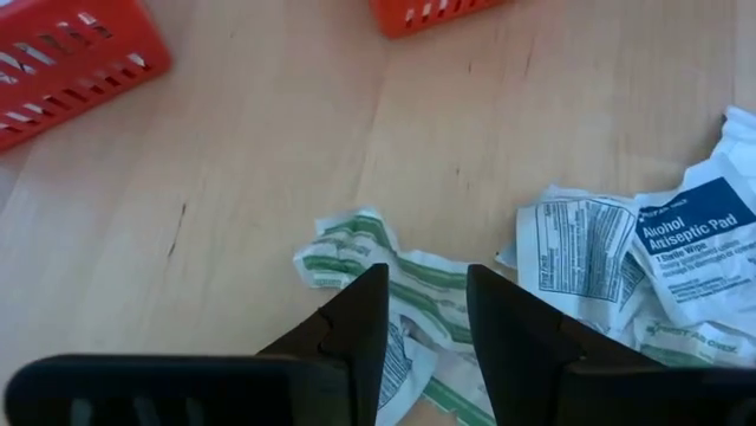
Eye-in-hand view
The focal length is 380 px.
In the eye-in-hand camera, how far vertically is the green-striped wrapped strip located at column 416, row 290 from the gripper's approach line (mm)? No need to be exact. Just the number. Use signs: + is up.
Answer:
-18
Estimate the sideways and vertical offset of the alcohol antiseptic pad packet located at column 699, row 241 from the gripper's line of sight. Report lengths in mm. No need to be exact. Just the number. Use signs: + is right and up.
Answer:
103, 1
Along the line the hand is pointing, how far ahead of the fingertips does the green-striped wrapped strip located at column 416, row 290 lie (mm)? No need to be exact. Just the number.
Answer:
26
